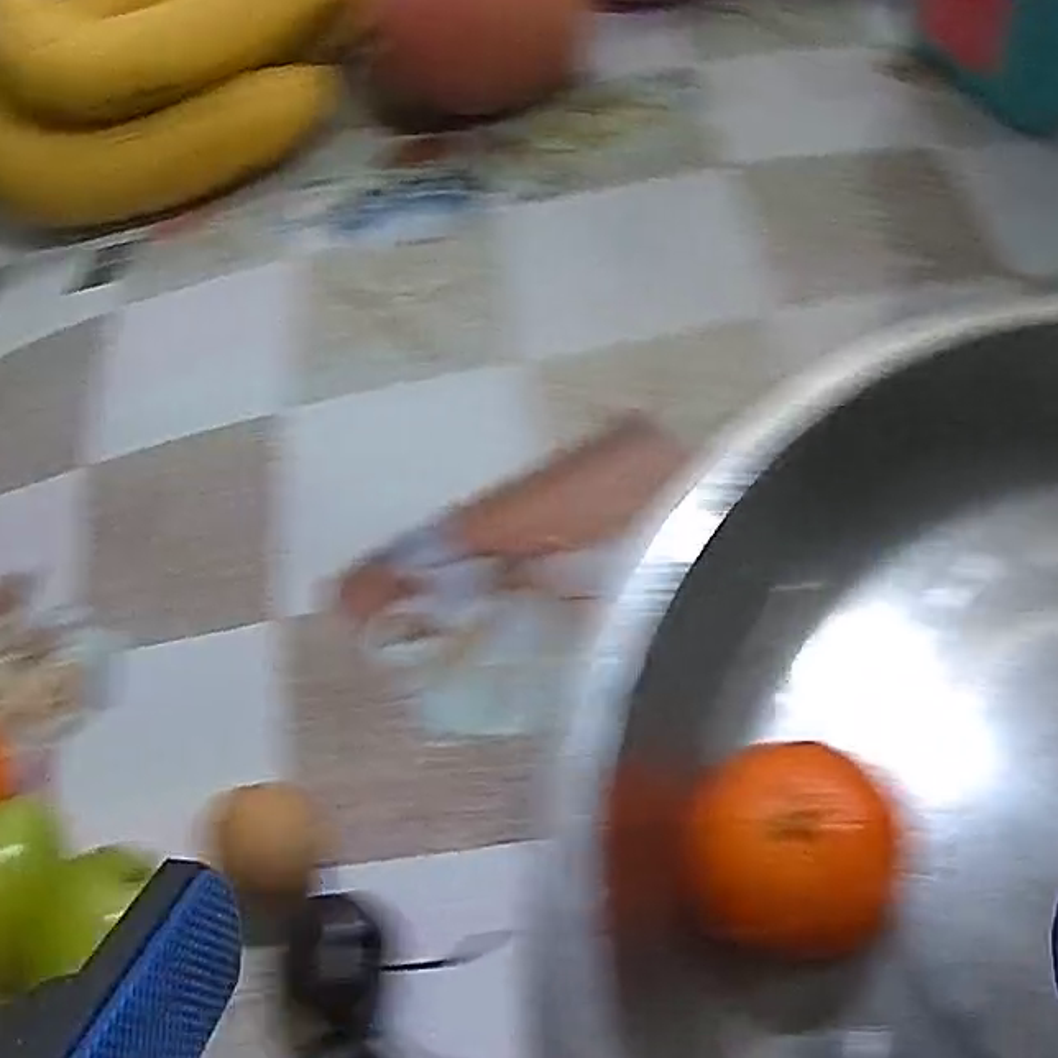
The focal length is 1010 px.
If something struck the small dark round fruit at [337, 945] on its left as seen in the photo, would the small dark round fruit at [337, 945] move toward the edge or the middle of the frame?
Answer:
the middle
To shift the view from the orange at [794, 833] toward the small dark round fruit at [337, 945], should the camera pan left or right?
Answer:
left
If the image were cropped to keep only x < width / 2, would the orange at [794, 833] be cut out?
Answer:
yes
